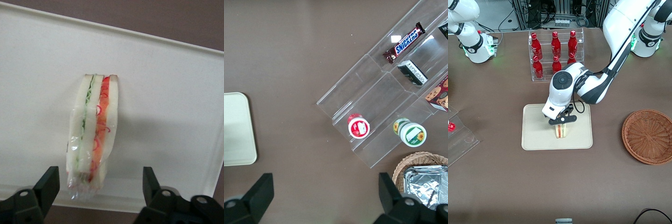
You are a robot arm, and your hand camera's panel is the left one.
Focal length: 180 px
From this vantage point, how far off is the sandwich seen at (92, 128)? about 18.8 cm
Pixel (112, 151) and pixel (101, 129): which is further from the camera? pixel (112, 151)
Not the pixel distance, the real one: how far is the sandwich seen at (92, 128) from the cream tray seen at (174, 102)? about 14.0 cm
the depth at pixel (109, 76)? about 24.9 cm
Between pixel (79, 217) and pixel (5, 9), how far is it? about 31.2 cm
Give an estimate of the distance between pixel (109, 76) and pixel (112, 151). about 11.1 cm
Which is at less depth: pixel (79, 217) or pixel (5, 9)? pixel (5, 9)
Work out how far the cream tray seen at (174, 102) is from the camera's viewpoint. about 26.6 cm
